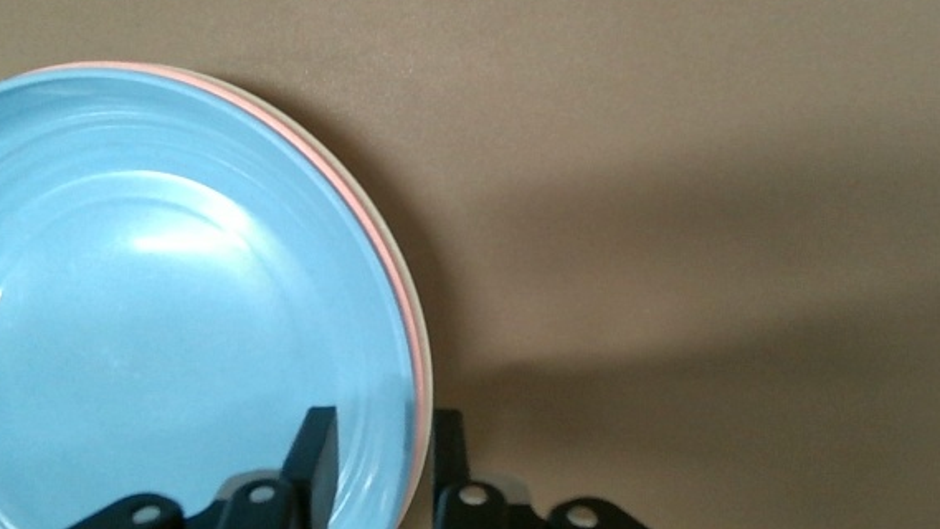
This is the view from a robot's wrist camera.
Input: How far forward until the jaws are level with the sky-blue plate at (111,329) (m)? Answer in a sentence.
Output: Along the tool axis, the sky-blue plate at (111,329) sits beyond the tool tip by 0.060 m.
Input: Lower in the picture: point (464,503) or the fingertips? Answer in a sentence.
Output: In the picture, point (464,503) appears lower than the fingertips.
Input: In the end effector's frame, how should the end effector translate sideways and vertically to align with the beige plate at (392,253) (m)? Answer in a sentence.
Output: To line the gripper up with the beige plate at (392,253) in its own frame, it should move 0.001 m to the right and 0.046 m up.
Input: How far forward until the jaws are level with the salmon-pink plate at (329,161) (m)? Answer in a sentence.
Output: Along the tool axis, the salmon-pink plate at (329,161) sits beyond the tool tip by 0.027 m.
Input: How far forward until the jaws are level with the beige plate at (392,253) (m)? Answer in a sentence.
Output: Along the tool axis, the beige plate at (392,253) sits beyond the tool tip by 0.026 m.
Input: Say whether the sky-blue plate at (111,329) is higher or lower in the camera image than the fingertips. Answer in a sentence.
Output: In the camera image, the sky-blue plate at (111,329) appears higher than the fingertips.
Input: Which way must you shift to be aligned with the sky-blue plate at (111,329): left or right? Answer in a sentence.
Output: Aligning the TCP with the sky-blue plate at (111,329) requires a shift to the left.
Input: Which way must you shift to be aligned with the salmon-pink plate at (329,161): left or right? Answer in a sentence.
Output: Relative to my fingers, the salmon-pink plate at (329,161) is on my left.
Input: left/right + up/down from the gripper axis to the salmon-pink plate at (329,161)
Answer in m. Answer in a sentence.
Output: Aligning the claw with the salmon-pink plate at (329,161) in the gripper's own frame takes 0.017 m to the left and 0.073 m up.
